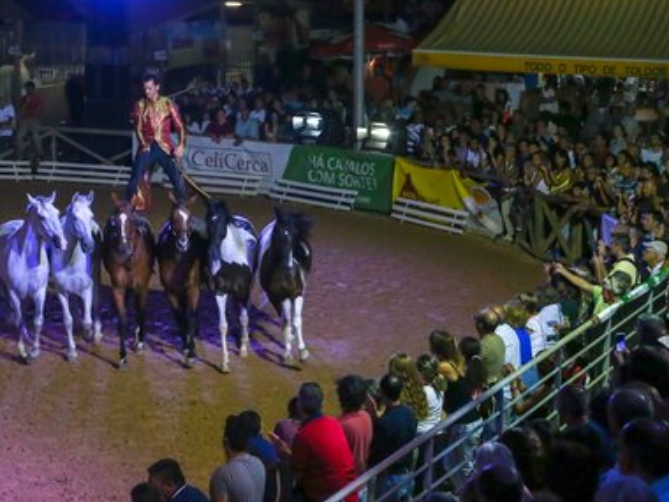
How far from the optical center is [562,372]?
11.2 meters

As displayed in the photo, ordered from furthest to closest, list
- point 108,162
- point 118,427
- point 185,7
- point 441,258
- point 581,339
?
point 185,7 > point 108,162 > point 441,258 > point 118,427 > point 581,339

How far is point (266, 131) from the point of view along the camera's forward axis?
27211 mm

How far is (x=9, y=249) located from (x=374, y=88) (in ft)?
56.9

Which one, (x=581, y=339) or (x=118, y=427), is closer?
(x=581, y=339)

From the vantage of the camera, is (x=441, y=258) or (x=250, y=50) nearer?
(x=441, y=258)

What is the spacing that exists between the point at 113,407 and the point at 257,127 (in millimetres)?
13228

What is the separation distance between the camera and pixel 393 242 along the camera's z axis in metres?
22.7

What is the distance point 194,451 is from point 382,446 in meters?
4.50

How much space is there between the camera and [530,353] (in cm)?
1162

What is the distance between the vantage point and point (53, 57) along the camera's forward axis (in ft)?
131

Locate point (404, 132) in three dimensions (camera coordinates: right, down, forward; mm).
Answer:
(1265, -2149, 26274)

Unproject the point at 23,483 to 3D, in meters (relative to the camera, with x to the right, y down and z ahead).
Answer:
(-2.72, 2.04, 12.47)

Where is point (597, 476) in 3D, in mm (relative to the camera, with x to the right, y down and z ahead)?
(1154, 990, 6353)

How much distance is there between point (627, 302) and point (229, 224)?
17.8ft

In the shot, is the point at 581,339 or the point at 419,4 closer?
the point at 581,339

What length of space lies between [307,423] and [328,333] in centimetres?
858

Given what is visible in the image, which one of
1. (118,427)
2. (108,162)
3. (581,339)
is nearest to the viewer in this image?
(581,339)

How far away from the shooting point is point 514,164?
22566 mm

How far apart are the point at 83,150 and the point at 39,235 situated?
11.5 m

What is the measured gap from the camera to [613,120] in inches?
965

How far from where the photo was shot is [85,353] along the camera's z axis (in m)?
16.5

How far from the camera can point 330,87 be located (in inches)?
1243
